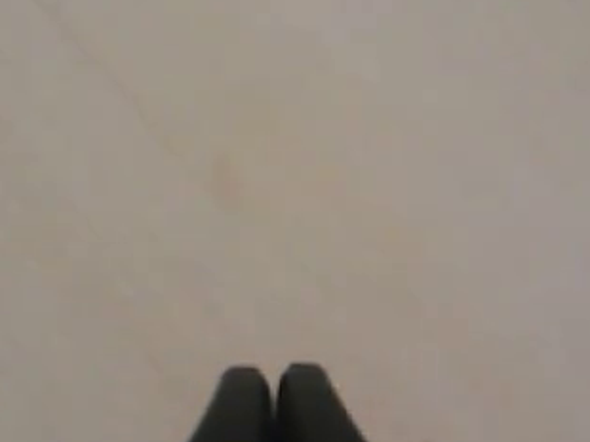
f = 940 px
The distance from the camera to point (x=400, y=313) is 18.4 centimeters.
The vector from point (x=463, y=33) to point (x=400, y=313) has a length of 5.6 centimeters.
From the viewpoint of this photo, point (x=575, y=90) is 18.3 centimeters away.
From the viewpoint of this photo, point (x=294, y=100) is 17.9 centimeters away.
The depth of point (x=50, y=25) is 17.5 centimeters.
